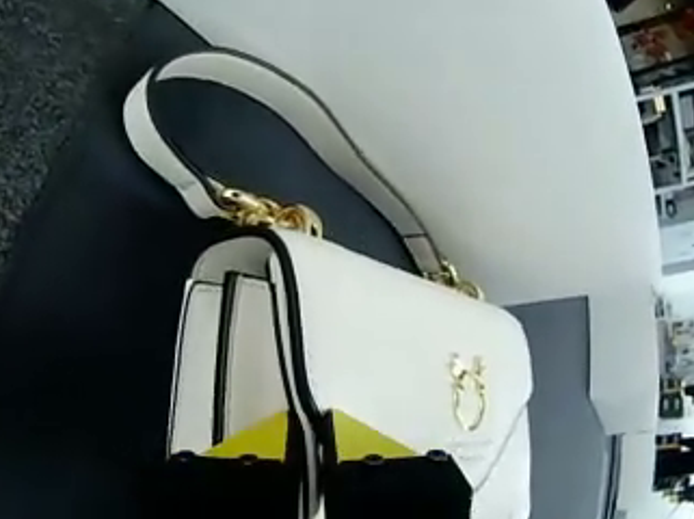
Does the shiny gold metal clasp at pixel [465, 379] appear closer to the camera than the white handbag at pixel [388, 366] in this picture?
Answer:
nope
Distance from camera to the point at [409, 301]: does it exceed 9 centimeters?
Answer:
yep
